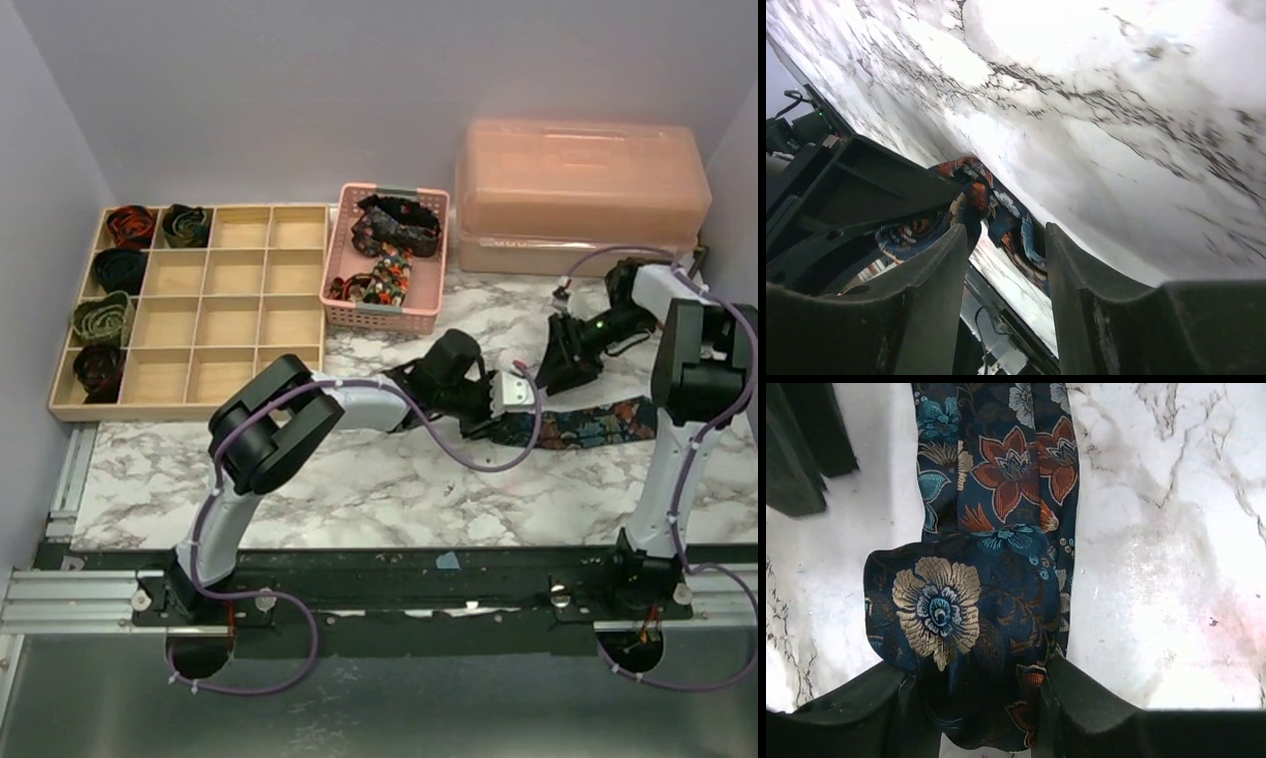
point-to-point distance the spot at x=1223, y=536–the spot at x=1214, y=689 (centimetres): 6.2
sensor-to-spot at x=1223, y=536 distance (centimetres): 16.9
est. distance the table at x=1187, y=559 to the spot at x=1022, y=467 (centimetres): 7.7
